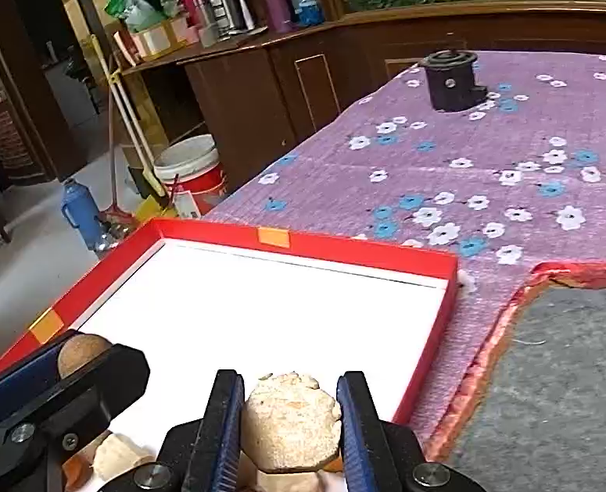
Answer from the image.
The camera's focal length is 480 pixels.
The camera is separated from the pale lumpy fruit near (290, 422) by 11 cm.
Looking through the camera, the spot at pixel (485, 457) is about 19 cm away.
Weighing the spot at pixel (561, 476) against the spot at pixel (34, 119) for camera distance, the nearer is the spot at pixel (561, 476).
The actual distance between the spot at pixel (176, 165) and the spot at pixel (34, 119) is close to 217 cm.
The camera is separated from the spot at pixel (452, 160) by 44 cm.
